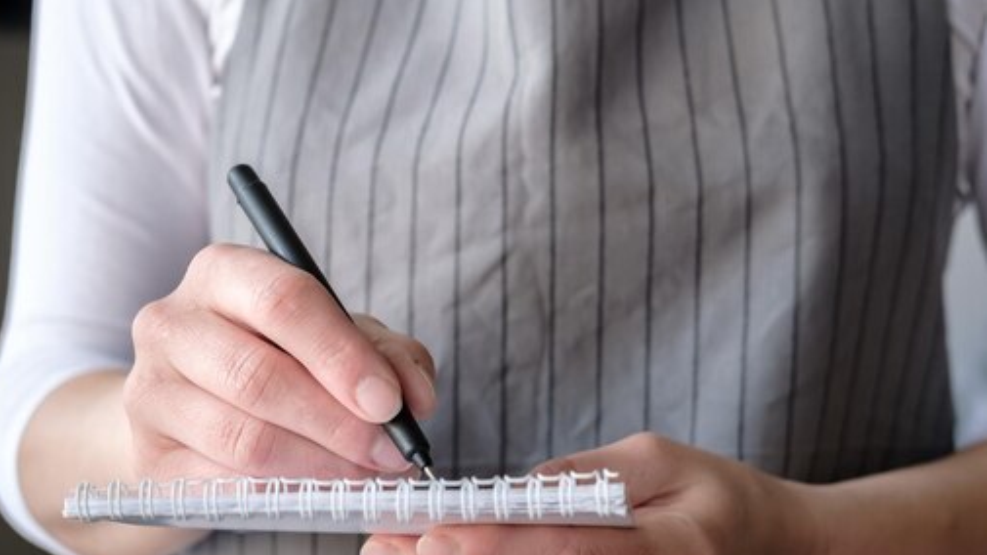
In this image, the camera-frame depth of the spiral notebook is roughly 0.641 m.
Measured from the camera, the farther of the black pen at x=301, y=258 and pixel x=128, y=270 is pixel x=128, y=270.
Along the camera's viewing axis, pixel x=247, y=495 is 0.658 m out.
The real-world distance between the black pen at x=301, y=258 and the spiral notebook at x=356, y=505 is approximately 0.119 m.
